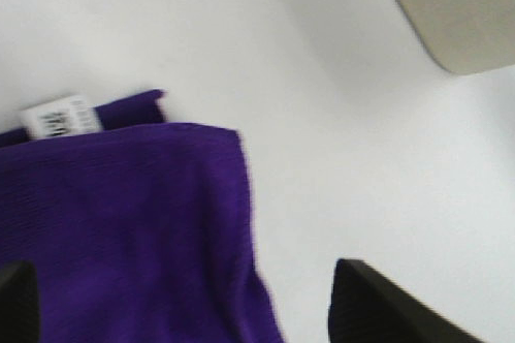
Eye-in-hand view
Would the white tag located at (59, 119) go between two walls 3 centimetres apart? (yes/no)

Yes

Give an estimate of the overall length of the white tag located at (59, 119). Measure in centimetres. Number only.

3.0

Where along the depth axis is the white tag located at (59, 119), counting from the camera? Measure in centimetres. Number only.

20.6

